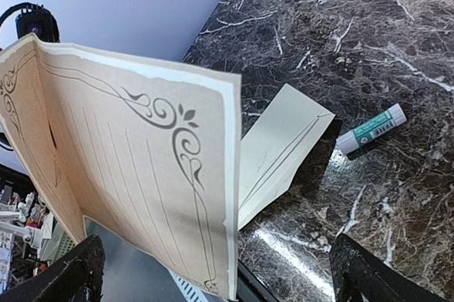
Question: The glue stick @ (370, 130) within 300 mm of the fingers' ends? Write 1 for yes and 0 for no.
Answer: 1

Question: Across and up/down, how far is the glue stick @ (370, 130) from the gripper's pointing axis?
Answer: 175 mm to the right, 40 mm down

